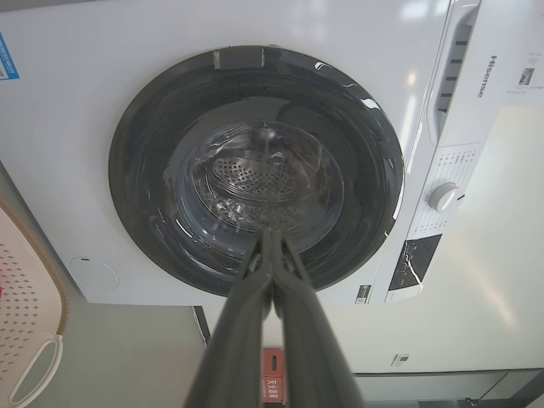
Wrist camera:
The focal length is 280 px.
Between the surface at (120, 302) and the surface at (50, 78), the one closer to the camera is the surface at (50, 78).
The surface at (420, 120) and the surface at (50, 78) sit about 52.6 cm from each other.
From where the picture was taken, the surface at (420, 120) is about 38.9 cm away.
Depth-wise, of the surface at (409, 148) and the surface at (328, 76), the nearer is the surface at (328, 76).
